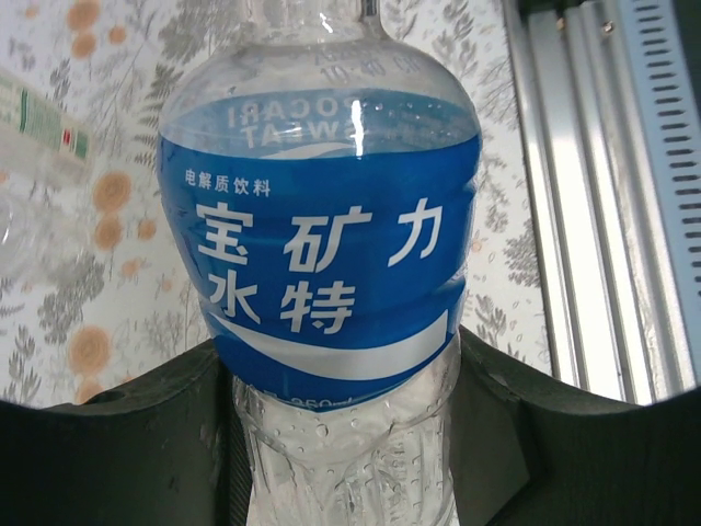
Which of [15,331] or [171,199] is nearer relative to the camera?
[171,199]

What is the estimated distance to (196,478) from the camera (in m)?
0.08

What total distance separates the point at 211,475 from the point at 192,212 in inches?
2.21

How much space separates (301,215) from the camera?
6.1 centimetres

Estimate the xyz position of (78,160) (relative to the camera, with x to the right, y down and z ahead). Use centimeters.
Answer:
(-24.6, -9.5, 39.1)

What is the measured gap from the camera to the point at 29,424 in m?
0.04

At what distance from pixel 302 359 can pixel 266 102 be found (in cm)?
4.2

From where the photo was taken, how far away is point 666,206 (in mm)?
321

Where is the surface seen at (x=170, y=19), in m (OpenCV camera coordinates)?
(-0.181, -0.251, 0.437)

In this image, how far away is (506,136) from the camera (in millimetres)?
353

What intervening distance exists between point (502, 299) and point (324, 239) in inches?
11.50

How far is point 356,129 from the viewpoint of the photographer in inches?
2.47

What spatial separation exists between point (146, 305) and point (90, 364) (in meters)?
0.07

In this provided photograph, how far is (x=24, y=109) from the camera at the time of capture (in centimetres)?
33.7

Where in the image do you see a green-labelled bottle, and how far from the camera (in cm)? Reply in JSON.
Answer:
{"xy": [44, 119], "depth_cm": 35.4}

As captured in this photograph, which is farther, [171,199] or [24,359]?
[24,359]

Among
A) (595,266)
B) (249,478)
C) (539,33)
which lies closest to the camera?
(249,478)

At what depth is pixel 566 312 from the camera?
317 millimetres
